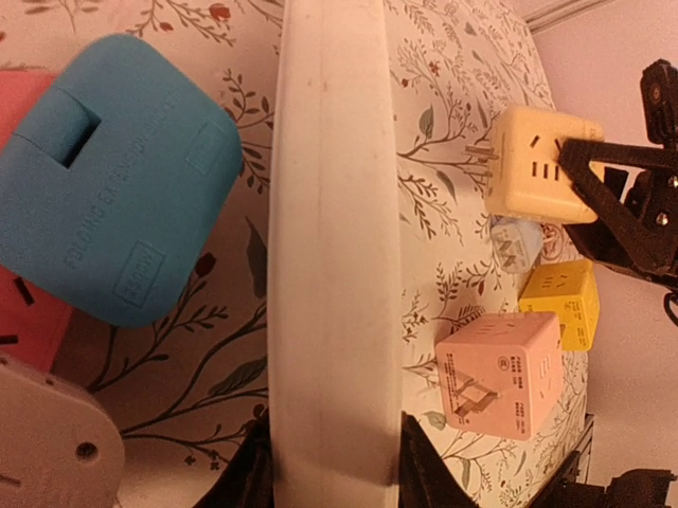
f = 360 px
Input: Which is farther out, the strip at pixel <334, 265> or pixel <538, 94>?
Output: Pixel <538, 94>.
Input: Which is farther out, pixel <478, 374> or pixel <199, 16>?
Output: Pixel <478, 374>.
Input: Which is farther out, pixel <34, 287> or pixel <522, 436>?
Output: Pixel <522, 436>.
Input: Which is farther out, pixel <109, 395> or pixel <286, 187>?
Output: Pixel <109, 395>.
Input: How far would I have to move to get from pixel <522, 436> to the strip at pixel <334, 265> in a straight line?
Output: About 16.5 centimetres.
